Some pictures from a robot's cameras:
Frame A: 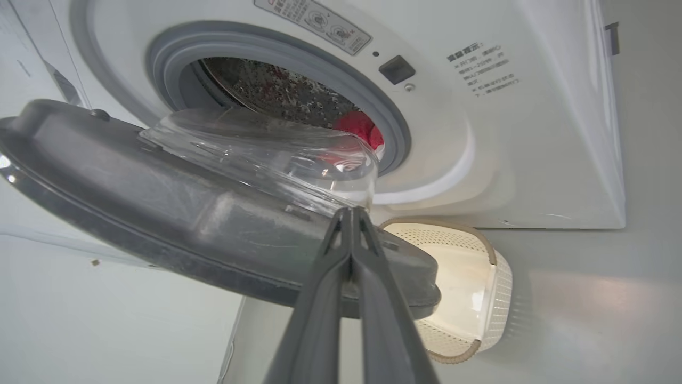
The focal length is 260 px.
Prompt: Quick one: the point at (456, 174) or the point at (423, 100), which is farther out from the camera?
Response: the point at (456, 174)

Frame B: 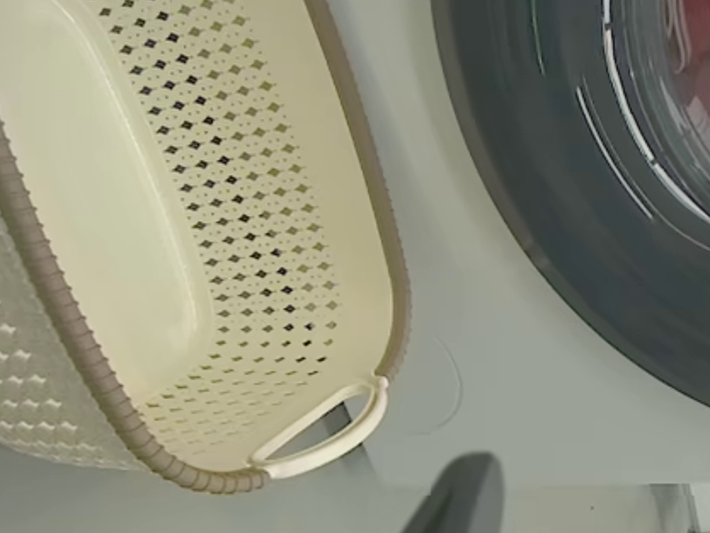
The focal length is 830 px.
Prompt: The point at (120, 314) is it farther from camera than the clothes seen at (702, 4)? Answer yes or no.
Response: yes

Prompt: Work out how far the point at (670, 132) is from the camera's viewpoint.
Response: about 48.8 centimeters

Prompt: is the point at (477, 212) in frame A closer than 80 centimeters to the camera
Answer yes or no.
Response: yes

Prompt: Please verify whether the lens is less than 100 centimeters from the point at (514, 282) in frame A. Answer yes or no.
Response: yes

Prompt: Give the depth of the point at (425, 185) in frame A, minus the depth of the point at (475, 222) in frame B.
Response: -10.2 centimeters

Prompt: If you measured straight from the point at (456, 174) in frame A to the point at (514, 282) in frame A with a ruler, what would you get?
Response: about 30.0 centimeters

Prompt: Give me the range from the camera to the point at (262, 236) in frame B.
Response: about 56.9 centimeters

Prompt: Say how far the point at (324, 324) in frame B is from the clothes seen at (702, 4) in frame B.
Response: about 30.0 centimeters

